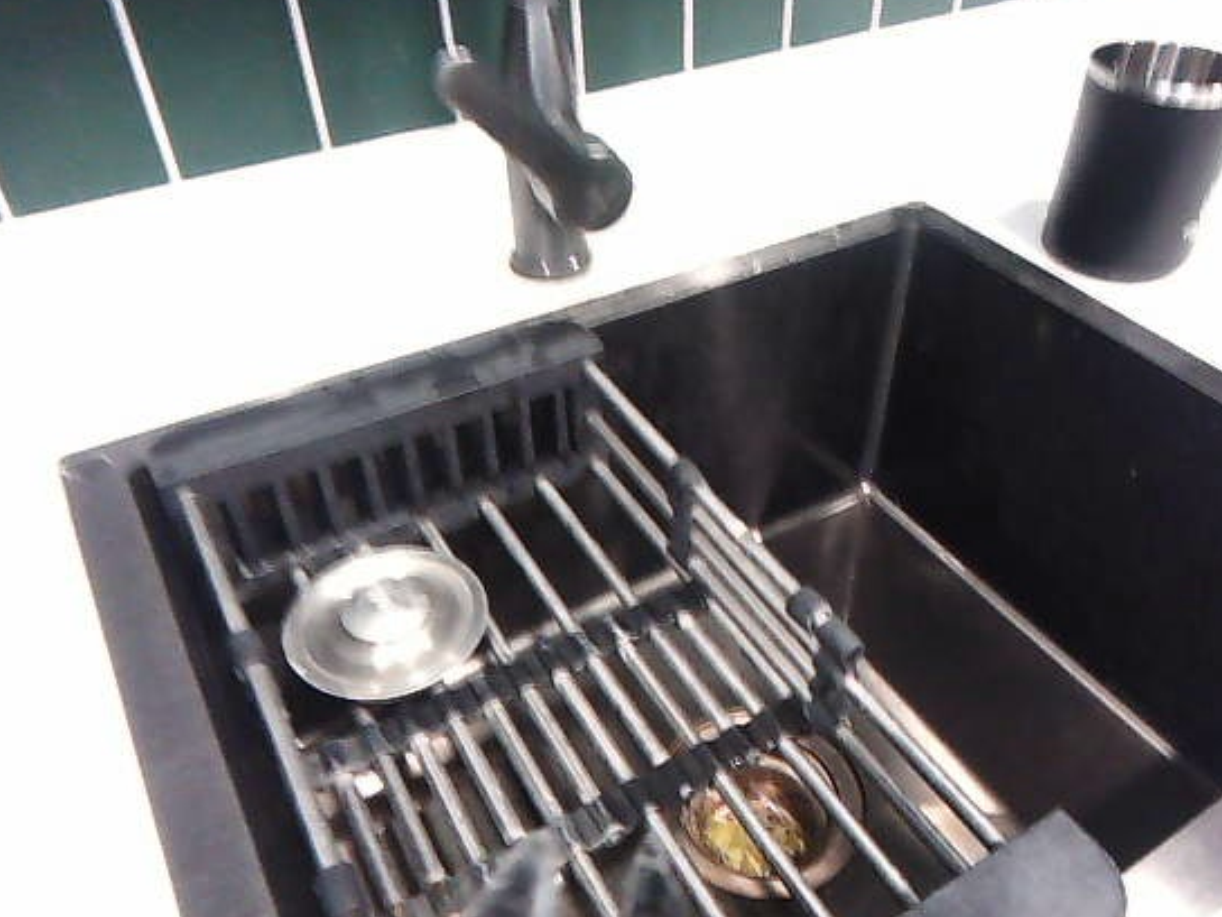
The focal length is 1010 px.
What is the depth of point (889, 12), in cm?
71.4
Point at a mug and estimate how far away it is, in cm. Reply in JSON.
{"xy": [1146, 133], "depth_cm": 52.3}
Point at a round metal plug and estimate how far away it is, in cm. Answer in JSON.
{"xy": [384, 622], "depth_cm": 44.3}
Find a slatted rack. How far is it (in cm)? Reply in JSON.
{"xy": [543, 669], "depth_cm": 44.7}
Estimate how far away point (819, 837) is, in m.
0.564
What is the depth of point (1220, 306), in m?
0.562
